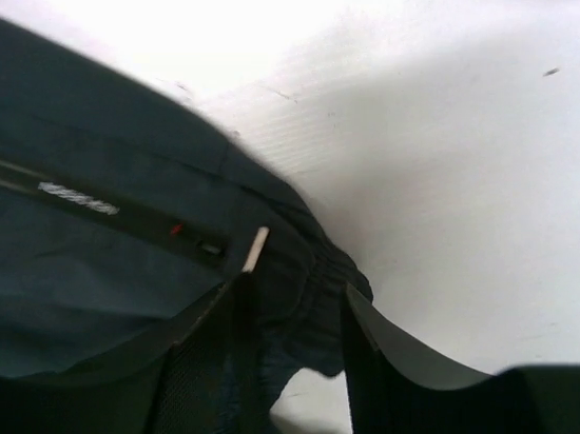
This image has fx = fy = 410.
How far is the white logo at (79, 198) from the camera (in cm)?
17.8
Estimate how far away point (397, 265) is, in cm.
20.2
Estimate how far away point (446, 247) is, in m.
0.196
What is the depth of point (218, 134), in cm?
17.4
